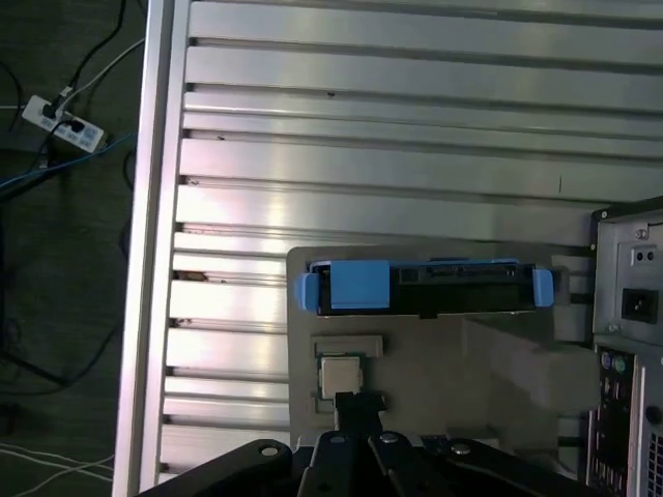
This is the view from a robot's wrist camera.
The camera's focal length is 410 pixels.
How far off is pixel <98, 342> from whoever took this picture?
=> ~117.3 cm
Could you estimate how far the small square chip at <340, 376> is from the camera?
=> ~31.8 cm
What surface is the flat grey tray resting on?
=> A ridged, silvery tabletop
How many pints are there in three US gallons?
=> 24 pints
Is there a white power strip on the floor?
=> Yes, a white power strip is lying on the floor at the left.
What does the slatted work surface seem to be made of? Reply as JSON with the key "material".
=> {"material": "metal"}
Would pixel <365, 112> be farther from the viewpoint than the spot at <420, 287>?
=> Yes
